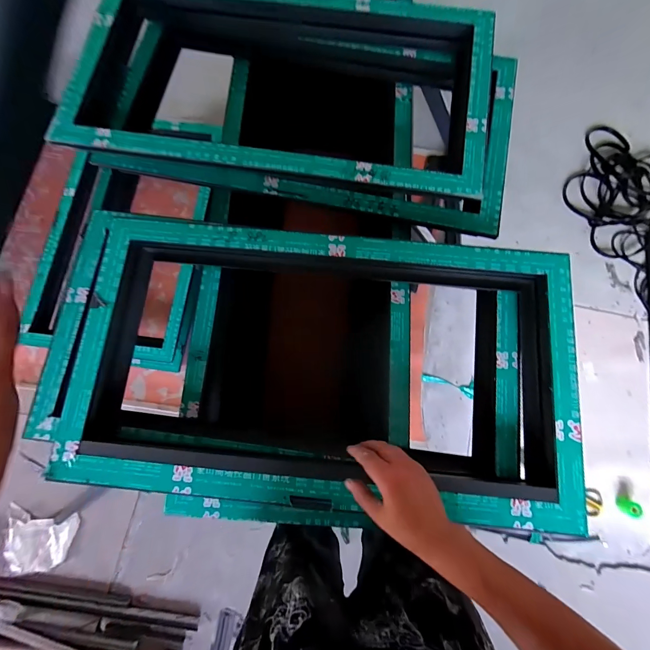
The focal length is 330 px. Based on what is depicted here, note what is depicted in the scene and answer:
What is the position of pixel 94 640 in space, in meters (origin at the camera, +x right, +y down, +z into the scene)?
(-0.791, 1.088, 1.203)

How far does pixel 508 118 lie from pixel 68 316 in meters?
1.060

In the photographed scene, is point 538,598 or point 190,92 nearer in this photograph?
point 538,598

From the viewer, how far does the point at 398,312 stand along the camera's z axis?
73.5 centimetres

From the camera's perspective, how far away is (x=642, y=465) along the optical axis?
1.297 meters

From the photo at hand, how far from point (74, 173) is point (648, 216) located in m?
2.550

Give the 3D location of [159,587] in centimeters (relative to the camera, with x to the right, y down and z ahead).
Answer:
(-57.4, 91.7, 120.7)

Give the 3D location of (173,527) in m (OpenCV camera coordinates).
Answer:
(-0.556, 0.745, 1.264)

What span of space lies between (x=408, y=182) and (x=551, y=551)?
4.725 feet

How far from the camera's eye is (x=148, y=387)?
1.377 metres

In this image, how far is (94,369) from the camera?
1.991ft

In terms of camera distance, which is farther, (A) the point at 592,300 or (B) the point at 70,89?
(A) the point at 592,300

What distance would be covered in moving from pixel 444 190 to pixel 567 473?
1.786 ft

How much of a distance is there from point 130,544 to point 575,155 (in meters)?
2.616

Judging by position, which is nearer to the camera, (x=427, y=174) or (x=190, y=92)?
(x=427, y=174)

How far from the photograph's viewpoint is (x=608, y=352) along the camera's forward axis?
1.395 metres

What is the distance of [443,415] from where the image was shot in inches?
53.28

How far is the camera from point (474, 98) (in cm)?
68.8

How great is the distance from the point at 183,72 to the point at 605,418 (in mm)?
2244

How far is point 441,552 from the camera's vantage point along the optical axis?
354 mm

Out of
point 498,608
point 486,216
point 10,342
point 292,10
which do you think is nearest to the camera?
point 10,342

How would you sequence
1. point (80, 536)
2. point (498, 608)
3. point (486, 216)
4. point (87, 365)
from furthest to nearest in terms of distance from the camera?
point (80, 536) → point (486, 216) → point (87, 365) → point (498, 608)

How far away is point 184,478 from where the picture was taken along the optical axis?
56.0 centimetres
